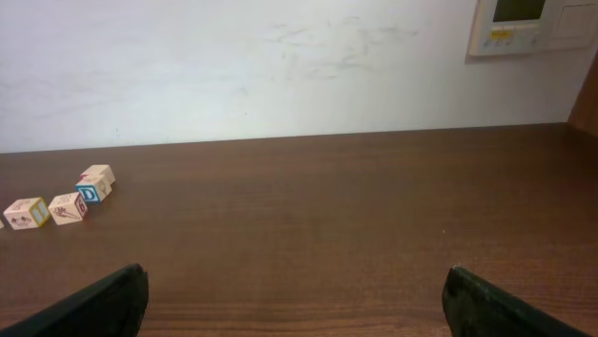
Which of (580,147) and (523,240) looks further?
(580,147)

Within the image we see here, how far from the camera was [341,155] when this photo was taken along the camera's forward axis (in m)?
0.554

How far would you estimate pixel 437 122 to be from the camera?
638 millimetres

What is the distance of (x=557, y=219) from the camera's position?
379 mm

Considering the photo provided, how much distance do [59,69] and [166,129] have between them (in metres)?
0.213

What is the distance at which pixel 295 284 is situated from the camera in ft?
1.009

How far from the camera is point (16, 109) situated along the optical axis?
592mm

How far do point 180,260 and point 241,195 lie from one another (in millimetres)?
136

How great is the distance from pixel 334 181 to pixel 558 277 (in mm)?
277

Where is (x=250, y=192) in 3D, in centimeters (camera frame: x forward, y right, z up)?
(45.8, -7.2, -3.5)

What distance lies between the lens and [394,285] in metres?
0.301

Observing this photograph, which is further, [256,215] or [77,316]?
[256,215]

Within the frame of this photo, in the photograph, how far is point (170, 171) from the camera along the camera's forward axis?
1.726 ft

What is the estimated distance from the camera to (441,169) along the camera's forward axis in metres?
0.495

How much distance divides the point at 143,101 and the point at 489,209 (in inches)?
24.06

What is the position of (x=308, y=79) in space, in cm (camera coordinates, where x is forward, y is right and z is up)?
(58.7, 1.8, 16.8)

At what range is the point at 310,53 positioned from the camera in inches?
22.21

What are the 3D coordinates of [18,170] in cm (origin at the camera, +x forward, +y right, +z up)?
(55.6, -51.7, -0.3)

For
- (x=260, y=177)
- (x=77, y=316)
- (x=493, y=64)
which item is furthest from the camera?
(x=493, y=64)

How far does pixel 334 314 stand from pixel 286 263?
0.256 feet

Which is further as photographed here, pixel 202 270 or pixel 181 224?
pixel 181 224

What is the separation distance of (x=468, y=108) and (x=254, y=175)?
452 mm

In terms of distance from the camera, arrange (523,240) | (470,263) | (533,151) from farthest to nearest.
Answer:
(533,151) → (523,240) → (470,263)
